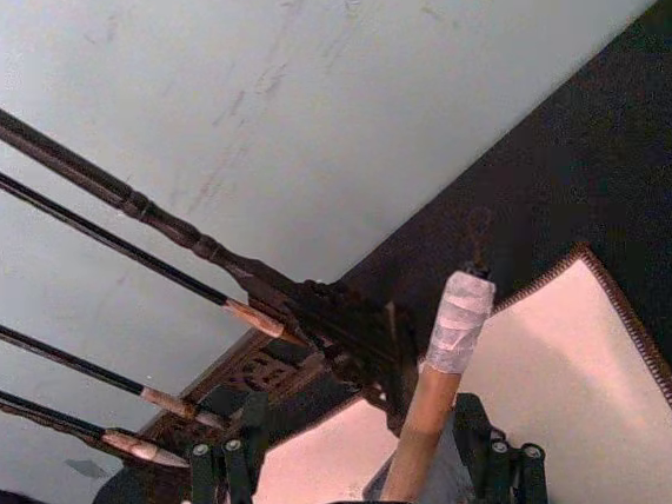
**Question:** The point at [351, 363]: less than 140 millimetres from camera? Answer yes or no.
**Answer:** no

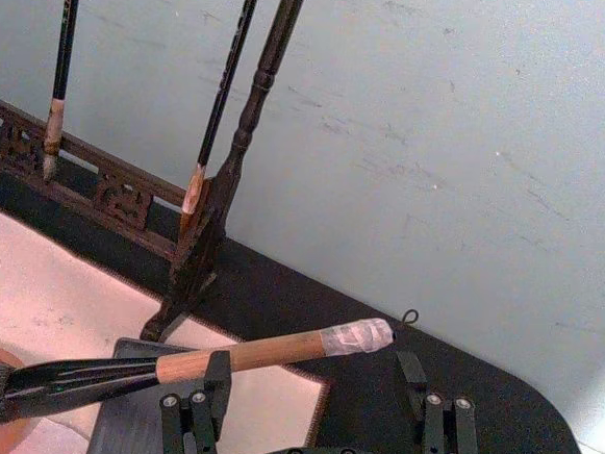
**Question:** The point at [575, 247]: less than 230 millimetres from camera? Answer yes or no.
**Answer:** no

